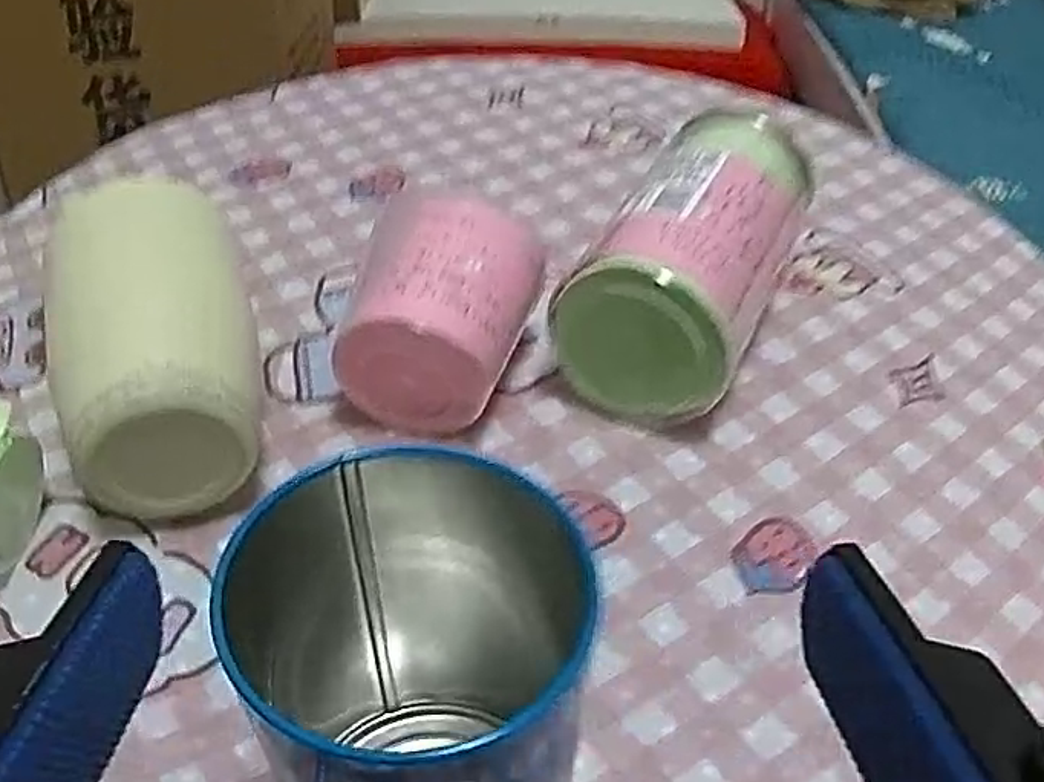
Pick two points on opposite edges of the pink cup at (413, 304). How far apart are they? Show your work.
Real size ≈ 5.9 cm
Edges: (356, 282), (516, 345)
Size in the image = √((516 - 356)² + (345 - 282)²) = 172 px
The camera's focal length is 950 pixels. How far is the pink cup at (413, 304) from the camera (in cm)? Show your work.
Depth = focal length · real size / size in the image = 950 · 5.9 / 172 = 32.6 cm
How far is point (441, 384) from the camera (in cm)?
31.8
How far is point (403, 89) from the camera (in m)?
0.565
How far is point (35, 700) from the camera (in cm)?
7.8
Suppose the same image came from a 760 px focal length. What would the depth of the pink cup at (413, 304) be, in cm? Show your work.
Depth = focal length · real size / size in the image = 760 · 5.9 / 172 = 26.1 cm
